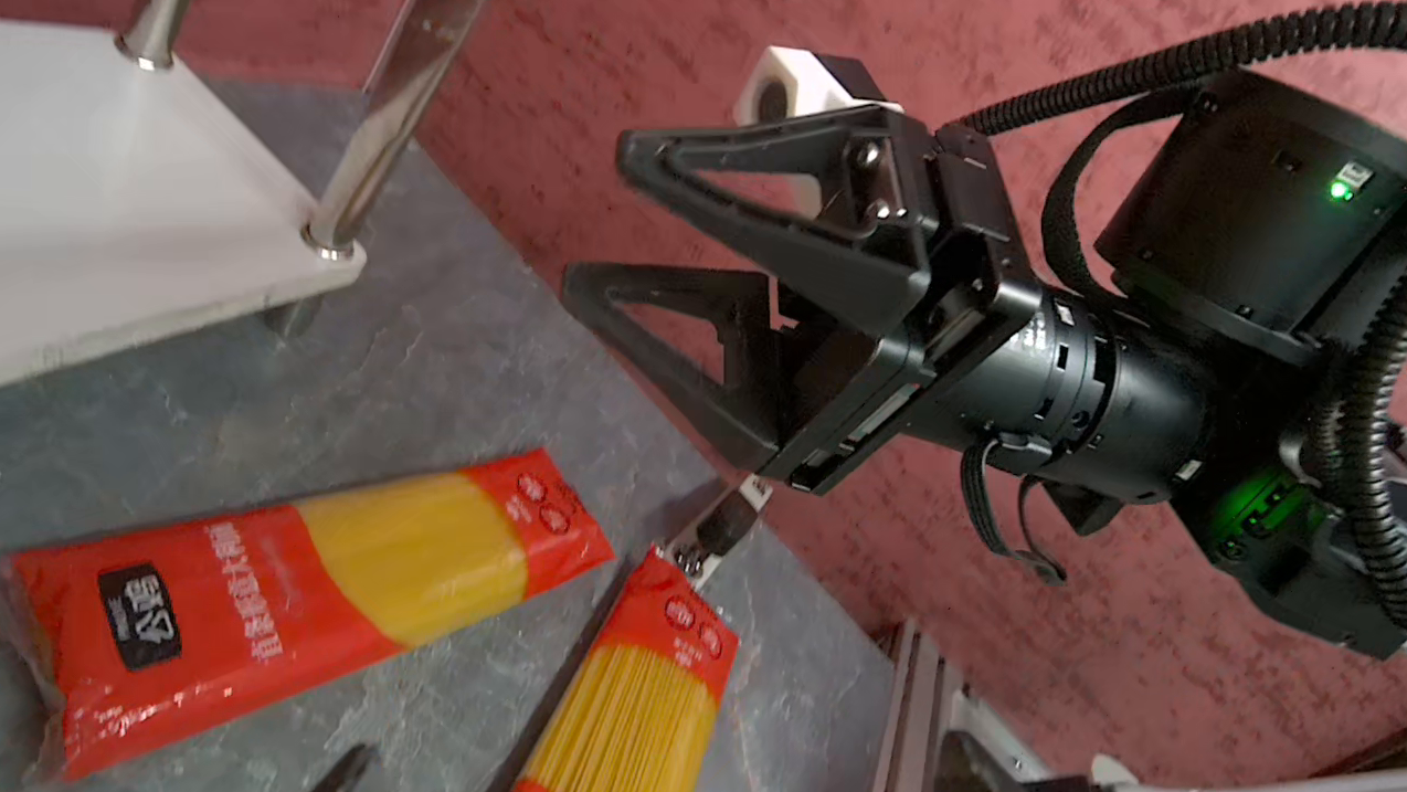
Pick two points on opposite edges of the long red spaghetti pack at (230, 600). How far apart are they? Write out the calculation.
Real span ≈ 27.3 cm
Opposite edges: (34, 669), (566, 485)
Apparent span = sqrt((566 - 34)^2 + (669 - 485)^2) = 563 px
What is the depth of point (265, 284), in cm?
38.8
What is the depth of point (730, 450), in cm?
22.9
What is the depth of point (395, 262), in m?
0.586
